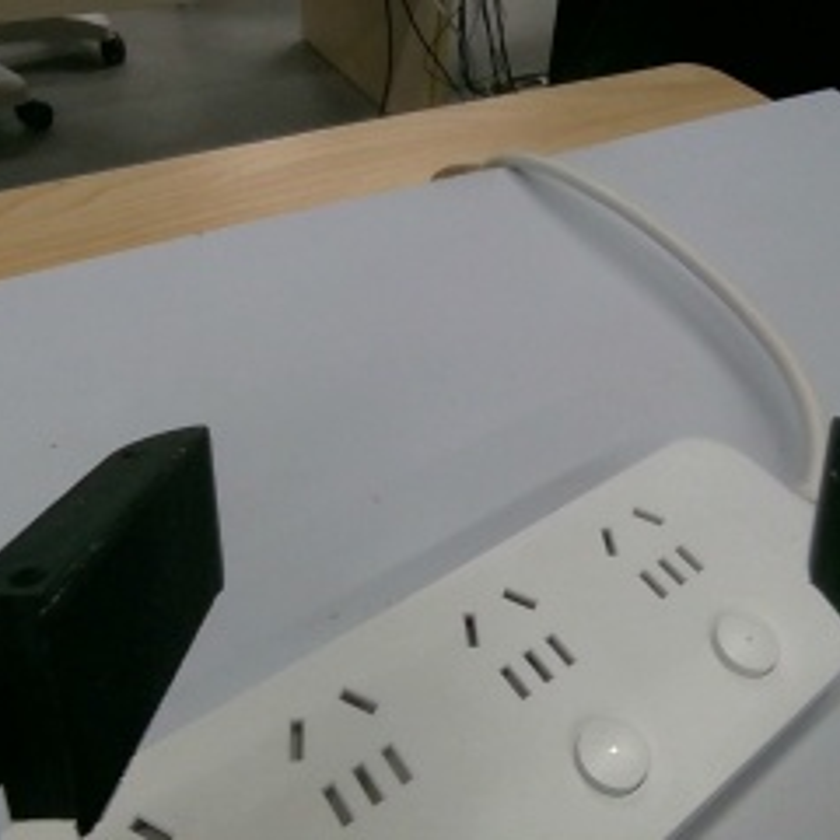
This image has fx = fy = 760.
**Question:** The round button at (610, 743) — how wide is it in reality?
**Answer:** 1.4 cm.

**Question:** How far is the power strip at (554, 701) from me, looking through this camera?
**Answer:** 15.3 cm.

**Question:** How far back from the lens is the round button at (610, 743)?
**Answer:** 14.7 cm.

